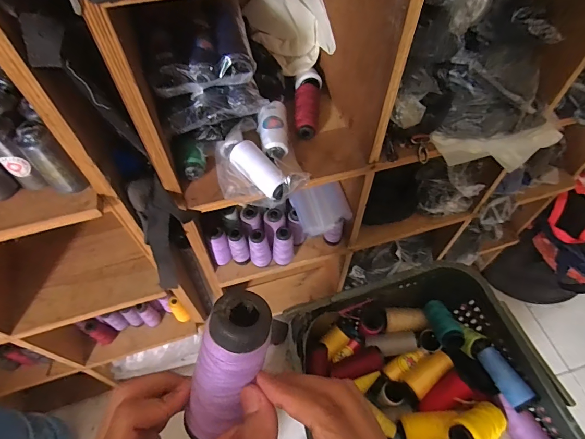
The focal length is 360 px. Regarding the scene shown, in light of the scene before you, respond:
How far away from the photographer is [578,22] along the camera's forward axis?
526mm

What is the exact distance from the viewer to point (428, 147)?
64.4 centimetres

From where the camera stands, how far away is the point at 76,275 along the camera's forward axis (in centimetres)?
82.3

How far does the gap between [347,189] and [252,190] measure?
0.258 metres

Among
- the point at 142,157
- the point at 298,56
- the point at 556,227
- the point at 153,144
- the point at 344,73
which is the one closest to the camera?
the point at 153,144

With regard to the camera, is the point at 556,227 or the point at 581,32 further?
the point at 556,227

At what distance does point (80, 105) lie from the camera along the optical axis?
1.428ft

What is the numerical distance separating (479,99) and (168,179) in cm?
54.2

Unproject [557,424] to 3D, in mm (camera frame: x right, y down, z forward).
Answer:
(431, 333, 579)

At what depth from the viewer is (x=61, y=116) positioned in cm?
42.5

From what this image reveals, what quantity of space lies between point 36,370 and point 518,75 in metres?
1.346

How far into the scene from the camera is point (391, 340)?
74.5 centimetres

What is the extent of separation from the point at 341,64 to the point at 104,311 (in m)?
0.706

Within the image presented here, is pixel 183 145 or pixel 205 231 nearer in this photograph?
pixel 183 145

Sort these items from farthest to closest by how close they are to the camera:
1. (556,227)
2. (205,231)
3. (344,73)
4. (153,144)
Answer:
1. (556,227)
2. (205,231)
3. (344,73)
4. (153,144)

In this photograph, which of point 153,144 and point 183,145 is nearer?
point 153,144

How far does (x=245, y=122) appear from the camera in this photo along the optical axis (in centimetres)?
60.8

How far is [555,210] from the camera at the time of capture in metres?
1.039

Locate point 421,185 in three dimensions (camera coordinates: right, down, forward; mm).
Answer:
(299, -79, 827)

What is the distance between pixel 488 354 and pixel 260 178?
51.2 cm

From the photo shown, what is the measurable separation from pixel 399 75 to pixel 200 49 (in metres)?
0.275

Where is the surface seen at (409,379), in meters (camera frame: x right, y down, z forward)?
(0.231, 0.317, 0.707)

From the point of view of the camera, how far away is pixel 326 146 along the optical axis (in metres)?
0.650
